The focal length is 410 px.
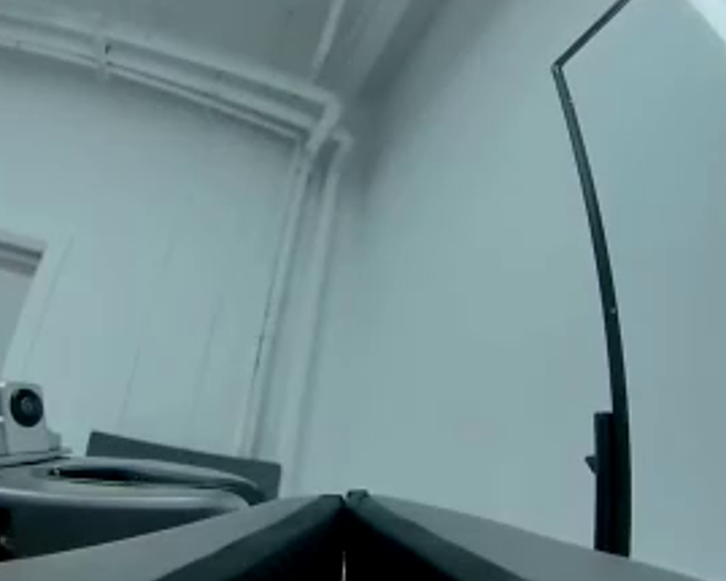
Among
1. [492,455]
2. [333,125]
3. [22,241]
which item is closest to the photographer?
[492,455]

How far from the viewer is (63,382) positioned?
1.28 m

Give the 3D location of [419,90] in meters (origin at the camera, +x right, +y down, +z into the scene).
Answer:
(0.266, -0.930, 1.773)

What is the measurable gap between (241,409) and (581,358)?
1233 millimetres

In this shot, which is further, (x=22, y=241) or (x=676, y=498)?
(x=22, y=241)

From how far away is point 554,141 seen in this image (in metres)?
0.91

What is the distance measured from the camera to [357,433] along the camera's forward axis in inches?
58.46

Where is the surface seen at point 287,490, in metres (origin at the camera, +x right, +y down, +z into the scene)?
(-0.286, 0.762, 1.445)

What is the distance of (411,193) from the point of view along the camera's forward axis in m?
1.60

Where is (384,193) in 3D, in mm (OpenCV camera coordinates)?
(102, -454, 1866)

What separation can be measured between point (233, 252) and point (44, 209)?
846 millimetres

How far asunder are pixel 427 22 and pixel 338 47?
1.586 ft

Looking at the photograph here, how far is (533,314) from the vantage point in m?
0.87

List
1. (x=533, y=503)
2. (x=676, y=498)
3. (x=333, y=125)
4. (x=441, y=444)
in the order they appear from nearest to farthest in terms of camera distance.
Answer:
(x=676, y=498), (x=533, y=503), (x=441, y=444), (x=333, y=125)

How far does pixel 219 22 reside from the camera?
6.442 feet

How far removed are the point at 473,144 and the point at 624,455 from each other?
1.12m

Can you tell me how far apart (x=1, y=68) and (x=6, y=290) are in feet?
4.04

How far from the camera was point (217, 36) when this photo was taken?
2.04m

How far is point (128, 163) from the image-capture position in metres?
1.64

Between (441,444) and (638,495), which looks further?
(441,444)

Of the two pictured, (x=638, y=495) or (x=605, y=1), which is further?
(x=605, y=1)

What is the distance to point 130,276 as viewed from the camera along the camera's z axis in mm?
1501

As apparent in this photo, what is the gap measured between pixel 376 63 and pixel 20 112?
6.172 feet
